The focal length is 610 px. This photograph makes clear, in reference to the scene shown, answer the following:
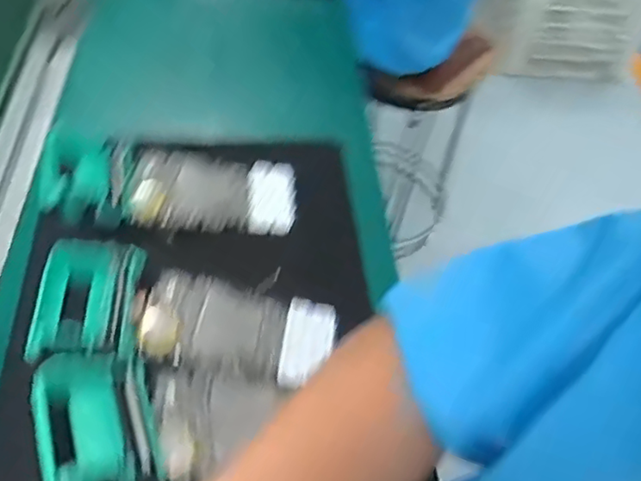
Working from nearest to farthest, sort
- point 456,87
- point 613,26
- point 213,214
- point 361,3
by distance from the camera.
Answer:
1. point 213,214
2. point 361,3
3. point 456,87
4. point 613,26

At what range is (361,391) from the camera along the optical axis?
0.32 m

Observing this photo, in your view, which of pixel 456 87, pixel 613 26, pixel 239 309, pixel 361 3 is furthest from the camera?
pixel 613 26

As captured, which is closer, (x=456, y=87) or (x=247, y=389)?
(x=247, y=389)

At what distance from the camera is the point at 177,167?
0.50 m

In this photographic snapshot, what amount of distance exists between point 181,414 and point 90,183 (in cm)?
20.7

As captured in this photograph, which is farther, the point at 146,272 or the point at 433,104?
the point at 433,104

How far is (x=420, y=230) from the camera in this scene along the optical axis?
1533mm

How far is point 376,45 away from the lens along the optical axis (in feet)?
3.18

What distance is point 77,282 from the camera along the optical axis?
0.40 metres

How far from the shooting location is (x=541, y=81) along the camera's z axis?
187.3 centimetres

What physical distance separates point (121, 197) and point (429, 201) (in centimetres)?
119.4

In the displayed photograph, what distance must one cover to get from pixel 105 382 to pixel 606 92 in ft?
6.26

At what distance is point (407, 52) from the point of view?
102.6cm

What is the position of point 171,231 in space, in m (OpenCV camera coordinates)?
(-0.116, -0.007, 0.475)

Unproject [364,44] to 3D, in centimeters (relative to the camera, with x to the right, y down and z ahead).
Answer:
(6.8, -30.5, 95.1)

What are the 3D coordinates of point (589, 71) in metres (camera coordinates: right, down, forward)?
(0.806, -0.504, 1.829)

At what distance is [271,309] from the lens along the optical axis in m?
0.43

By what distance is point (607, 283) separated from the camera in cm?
24.3

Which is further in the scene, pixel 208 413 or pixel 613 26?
pixel 613 26

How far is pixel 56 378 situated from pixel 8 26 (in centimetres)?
49.0

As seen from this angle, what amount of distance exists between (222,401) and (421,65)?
2.721ft

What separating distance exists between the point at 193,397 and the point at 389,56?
77.2 centimetres
